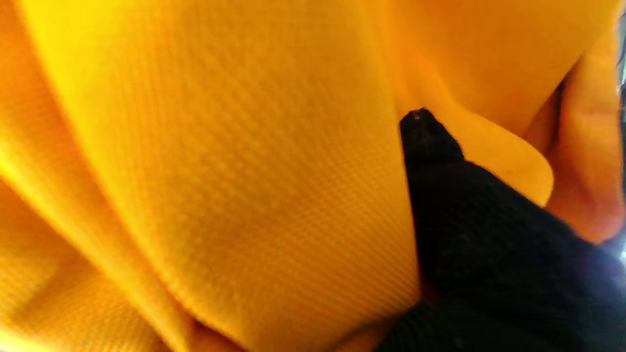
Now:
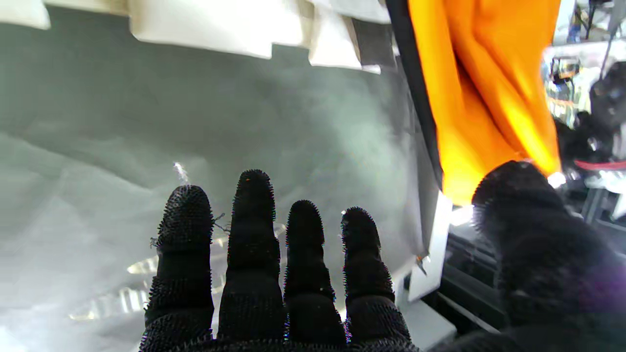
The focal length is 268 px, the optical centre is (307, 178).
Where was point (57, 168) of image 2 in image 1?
out of view
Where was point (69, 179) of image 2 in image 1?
out of view
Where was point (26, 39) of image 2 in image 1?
out of view
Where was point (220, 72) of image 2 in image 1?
hidden
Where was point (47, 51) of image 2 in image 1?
out of view
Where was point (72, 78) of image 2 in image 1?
out of view
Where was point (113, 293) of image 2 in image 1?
out of view
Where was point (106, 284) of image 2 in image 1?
out of view
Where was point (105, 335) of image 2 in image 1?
out of view
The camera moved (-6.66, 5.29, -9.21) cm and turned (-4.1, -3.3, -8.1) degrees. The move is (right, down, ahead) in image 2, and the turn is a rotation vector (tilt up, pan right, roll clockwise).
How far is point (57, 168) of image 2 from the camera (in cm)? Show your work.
Same point in image 1: out of view, so can't triangulate
Estimated depth ≈ 44.1 cm
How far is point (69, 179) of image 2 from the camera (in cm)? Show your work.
Same point in image 1: out of view, so can't triangulate
Estimated depth ≈ 45.3 cm
